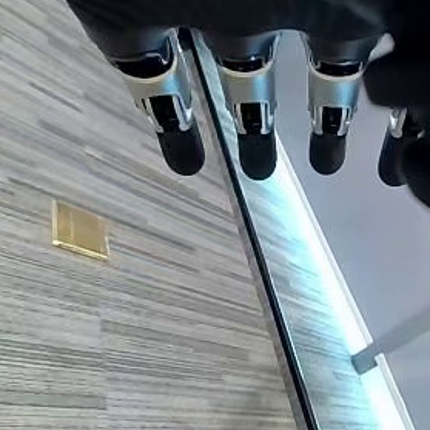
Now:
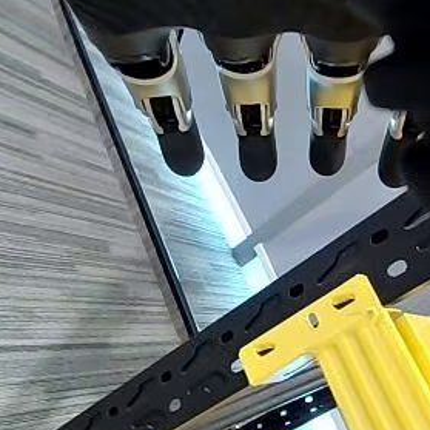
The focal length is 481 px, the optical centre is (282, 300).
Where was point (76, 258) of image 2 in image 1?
[222, 367]
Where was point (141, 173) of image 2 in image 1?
[276, 282]
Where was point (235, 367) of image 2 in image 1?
out of view
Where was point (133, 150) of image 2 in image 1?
[270, 260]
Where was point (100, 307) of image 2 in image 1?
[240, 418]
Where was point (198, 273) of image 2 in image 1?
[322, 383]
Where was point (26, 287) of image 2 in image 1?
[183, 398]
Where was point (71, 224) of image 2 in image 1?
[219, 334]
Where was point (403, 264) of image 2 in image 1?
out of view
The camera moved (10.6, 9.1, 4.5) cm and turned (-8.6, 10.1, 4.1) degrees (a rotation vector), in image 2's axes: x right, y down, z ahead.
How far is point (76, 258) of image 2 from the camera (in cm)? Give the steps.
Same point in image 1: (222, 367)
Lens distortion: small
Corrected for the turn = (222, 367) rotated by (8.6, -10.1, -4.1) degrees = (137, 303)
Shift in x = 137 - 76 = 61 px
Pixels from centre = 137 - 282 = -145 px
Depth = (focal length * move right - pixels from centre * move ahead) / shift = (481 * 10.6 - (-145) * 4.5) / 61 = (5098.6 - (-652.5)) / 61 = 5751.1 / 61 = 94.3 cm
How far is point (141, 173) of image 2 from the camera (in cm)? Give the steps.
Same point in image 1: (276, 282)
Lens distortion: small
Corrected for the turn = (276, 282) rotated by (8.6, -10.1, -4.1) degrees = (185, 211)
Shift in x = 185 - 141 = 44 px
Pixels from centre = 185 - 282 = -97 px
Depth = (focal length * move right - pixels from centre * move ahead) / shift = (481 * 10.6 - (-97) * 4.5) / 44 = (5098.6 - (-436.5)) / 44 = 5535.1 / 44 = 125.8 cm
